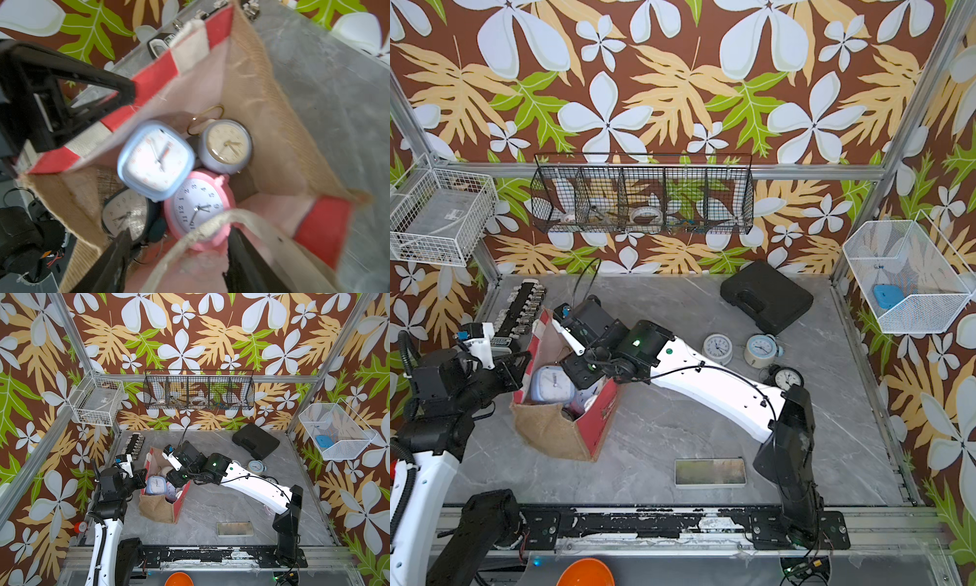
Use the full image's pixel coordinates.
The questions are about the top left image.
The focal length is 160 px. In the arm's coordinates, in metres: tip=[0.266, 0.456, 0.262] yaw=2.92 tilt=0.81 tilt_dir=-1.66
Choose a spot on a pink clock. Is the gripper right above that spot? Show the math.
Pink clock: at (198, 203)
Spot straight below the gripper: (190, 219)
Error right in the picture ≈ 0.013 m
Error up in the picture ≈ 0.022 m
Picture right, in the arm's axes = (cos(yaw), sin(yaw)) = (cos(2.92), sin(2.92)) = (-0.976, 0.220)
Picture up, in the arm's axes = (-sin(yaw), cos(yaw)) = (-0.220, -0.976)
Move = error right × picture right + error up × picture up = 0.013 × (-0.976, 0.220) + 0.022 × (-0.220, -0.976) = (-0.018, -0.019) m
New position = tip + move = (0.266, 0.456) + (-0.018, -0.019) = (0.248, 0.437) m
Distance to move = √((-0.018)² + (-0.019)²) = 0.026 m
Lined up (within 0.02 m)? 0.026 ≥ 0.02, so no
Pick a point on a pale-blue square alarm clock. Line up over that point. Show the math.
Pale-blue square alarm clock: at (156, 159)
Spot straight below the gripper: (190, 219)
Error right in the picture ≈ -0.040 m
Error up in the picture ≈ 0.071 m
Picture right, in the arm's axes = (cos(yaw), sin(yaw)) = (cos(2.92), sin(2.92)) = (-0.976, 0.220)
Picture up, in the arm's axes = (-sin(yaw), cos(yaw)) = (-0.220, -0.976)
Move = error right × picture right + error up × picture up = -0.040 × (-0.976, 0.220) + 0.071 × (-0.220, -0.976) = (0.023, -0.078) m
New position = tip + move = (0.266, 0.456) + (0.023, -0.078) = (0.289, 0.378) m
Distance to move = √(0.023² + (-0.078)²) = 0.081 m
Lined up before moving (within 0.02 m)? 0.081 ≥ 0.02, so no
